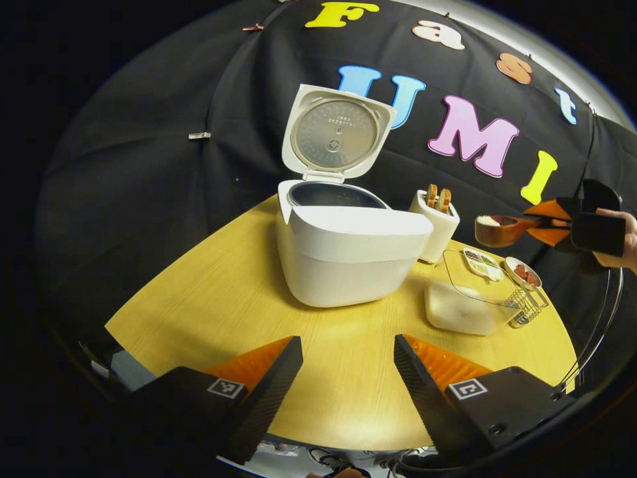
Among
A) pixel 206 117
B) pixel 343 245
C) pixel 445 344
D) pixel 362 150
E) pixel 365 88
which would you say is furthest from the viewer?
pixel 206 117

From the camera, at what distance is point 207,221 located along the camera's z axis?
88.6cm

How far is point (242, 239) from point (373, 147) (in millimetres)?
416

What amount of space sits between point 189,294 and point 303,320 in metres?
0.22

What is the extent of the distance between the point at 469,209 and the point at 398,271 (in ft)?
2.07

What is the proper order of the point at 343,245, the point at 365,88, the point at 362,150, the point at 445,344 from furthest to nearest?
the point at 365,88
the point at 362,150
the point at 445,344
the point at 343,245

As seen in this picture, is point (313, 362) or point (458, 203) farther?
point (458, 203)

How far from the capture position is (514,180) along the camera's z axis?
1.821ft

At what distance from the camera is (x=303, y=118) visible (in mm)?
388

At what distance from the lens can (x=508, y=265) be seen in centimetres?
54.9

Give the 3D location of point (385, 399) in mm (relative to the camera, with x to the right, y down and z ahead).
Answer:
(84, 260, 208)

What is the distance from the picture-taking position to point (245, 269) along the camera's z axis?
41.4cm

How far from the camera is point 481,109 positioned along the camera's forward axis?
0.47 meters

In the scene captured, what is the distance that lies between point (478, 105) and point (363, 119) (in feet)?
1.85

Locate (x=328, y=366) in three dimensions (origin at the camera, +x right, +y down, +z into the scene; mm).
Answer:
(8, 209, 258)

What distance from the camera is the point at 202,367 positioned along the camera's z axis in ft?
0.70

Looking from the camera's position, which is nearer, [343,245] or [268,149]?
[343,245]

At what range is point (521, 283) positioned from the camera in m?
0.47

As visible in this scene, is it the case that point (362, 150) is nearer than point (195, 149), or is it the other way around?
point (362, 150)

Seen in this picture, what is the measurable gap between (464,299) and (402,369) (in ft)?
1.25

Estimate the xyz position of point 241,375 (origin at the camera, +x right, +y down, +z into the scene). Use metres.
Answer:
(-0.046, 0.084, 0.089)

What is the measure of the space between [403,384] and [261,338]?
0.23 meters

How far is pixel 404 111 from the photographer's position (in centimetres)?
59.6
